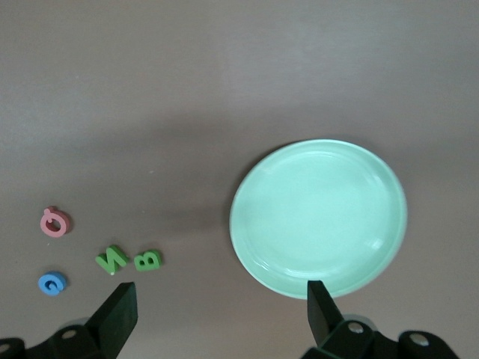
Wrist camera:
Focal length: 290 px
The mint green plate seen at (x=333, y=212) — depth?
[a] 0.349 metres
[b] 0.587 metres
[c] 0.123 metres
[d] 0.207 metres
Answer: [a]
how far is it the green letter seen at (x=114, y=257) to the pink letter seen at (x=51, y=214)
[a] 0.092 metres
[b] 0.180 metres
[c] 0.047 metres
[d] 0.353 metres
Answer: [a]
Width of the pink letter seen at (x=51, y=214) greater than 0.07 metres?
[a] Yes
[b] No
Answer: [b]
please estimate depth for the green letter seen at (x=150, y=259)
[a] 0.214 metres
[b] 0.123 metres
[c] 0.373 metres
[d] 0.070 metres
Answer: [c]
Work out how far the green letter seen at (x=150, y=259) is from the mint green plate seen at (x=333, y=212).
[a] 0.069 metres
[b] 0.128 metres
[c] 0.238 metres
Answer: [c]
